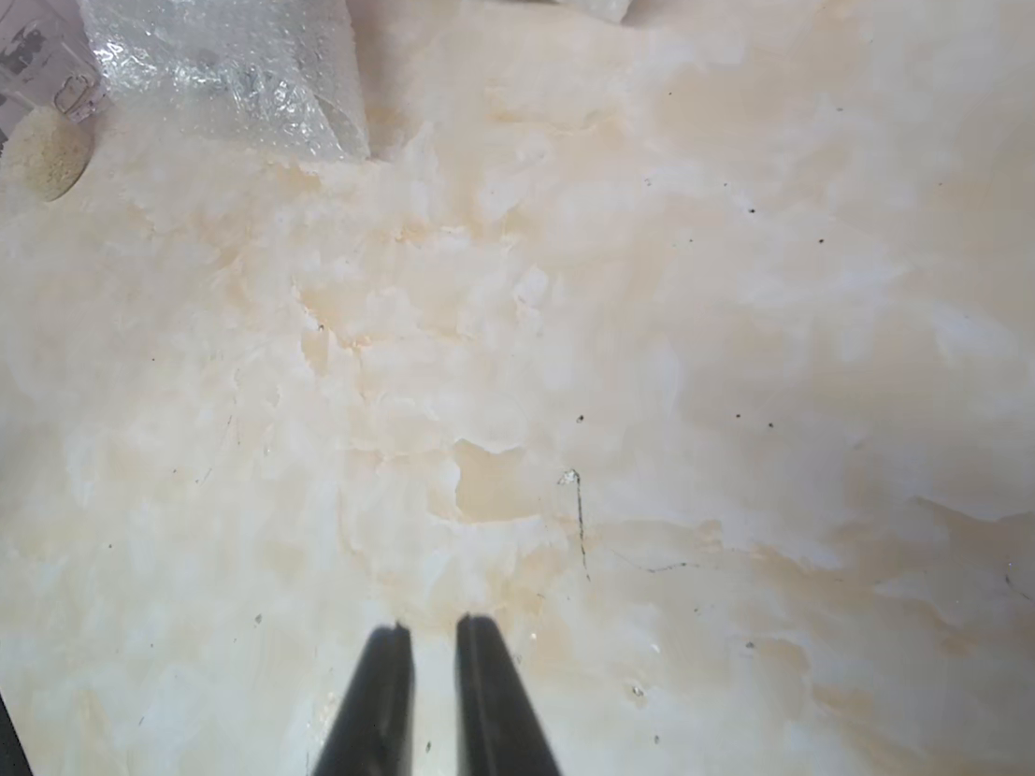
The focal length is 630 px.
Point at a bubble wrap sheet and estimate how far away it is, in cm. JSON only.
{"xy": [214, 9], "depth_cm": 34.7}
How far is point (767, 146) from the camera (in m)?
0.257
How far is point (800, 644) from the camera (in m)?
0.186
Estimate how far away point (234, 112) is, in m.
0.348
